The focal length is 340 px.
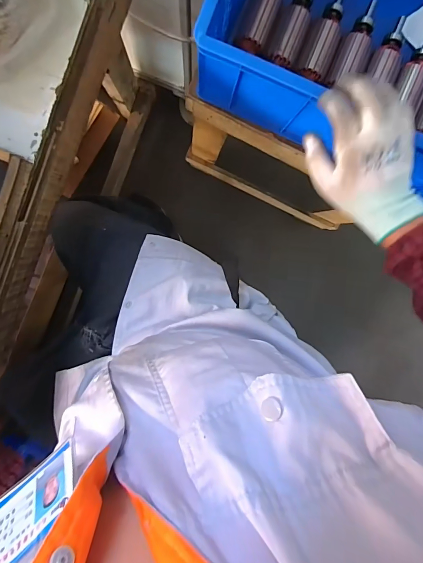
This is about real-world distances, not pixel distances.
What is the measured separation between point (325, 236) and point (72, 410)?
3.235 ft

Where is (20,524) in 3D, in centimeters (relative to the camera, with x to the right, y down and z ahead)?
(-12.6, 15.8, 23.3)

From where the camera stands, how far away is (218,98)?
0.53 metres

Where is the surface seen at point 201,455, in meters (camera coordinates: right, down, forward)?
(-0.007, 0.102, 0.214)

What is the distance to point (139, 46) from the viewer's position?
0.82 meters

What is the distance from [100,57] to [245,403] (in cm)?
56.4

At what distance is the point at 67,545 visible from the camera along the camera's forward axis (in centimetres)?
18.9

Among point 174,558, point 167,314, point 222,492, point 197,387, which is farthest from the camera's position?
point 167,314

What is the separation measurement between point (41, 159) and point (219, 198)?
714 mm

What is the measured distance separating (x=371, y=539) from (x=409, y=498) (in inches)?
1.12

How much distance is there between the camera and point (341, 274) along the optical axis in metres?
1.18

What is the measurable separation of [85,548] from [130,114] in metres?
1.06

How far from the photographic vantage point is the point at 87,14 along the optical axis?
0.43 meters

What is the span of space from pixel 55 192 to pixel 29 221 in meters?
0.07

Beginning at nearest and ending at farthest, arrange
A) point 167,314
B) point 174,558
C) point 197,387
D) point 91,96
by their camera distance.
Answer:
point 174,558 → point 197,387 → point 167,314 → point 91,96

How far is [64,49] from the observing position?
17.08 inches

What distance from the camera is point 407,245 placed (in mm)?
366

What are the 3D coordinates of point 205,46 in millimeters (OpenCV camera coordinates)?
(-8, -288, 393)

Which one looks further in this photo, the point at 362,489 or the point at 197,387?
the point at 197,387

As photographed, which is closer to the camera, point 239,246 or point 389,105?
point 389,105

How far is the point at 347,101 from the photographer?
0.35 metres

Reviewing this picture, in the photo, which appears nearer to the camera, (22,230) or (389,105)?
(389,105)

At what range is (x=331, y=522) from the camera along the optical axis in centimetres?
18.6
